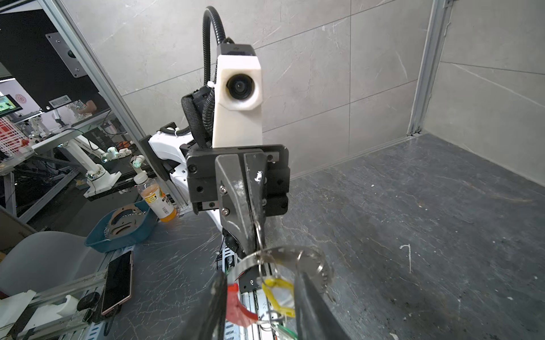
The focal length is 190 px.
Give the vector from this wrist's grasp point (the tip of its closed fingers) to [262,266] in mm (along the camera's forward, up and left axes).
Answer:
(22, -4, -2)

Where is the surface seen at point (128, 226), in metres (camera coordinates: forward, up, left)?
(0.723, -0.200, 0.495)

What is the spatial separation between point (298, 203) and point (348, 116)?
384 millimetres

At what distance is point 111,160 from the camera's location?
1.123 m

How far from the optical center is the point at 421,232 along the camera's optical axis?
470 mm

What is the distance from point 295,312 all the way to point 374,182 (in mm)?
651

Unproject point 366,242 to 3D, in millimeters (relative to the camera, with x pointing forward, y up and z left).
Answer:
(486, -173, -272)

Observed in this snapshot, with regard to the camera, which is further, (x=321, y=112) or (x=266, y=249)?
(x=321, y=112)

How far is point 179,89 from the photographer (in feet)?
1.953

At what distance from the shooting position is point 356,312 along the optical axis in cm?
38.7

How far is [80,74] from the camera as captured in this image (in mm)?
626

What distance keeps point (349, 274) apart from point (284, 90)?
1.772 feet

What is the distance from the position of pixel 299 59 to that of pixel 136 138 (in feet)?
1.903

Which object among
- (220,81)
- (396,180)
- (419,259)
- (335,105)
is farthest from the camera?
(335,105)

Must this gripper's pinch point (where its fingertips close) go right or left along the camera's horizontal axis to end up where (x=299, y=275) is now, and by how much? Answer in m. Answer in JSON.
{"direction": "right", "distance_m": 0.019}

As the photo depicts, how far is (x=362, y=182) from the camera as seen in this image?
0.642m

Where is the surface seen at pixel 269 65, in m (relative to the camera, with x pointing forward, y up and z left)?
(0.608, 0.312, -0.029)

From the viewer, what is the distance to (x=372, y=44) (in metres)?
0.628

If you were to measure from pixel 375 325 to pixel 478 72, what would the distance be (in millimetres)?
720

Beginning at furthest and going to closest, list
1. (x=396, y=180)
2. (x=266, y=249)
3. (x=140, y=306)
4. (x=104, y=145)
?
(x=104, y=145) → (x=396, y=180) → (x=140, y=306) → (x=266, y=249)

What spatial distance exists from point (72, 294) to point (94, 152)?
2.301 feet

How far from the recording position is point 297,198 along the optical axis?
2.179ft

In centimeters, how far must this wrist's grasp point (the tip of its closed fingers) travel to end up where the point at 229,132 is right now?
12.5

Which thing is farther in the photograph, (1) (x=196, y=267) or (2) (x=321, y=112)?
(2) (x=321, y=112)

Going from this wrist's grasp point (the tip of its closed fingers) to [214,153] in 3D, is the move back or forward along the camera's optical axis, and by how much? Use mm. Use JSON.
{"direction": "forward", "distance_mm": 77}

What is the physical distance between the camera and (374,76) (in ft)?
2.239

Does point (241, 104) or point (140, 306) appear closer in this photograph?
point (241, 104)
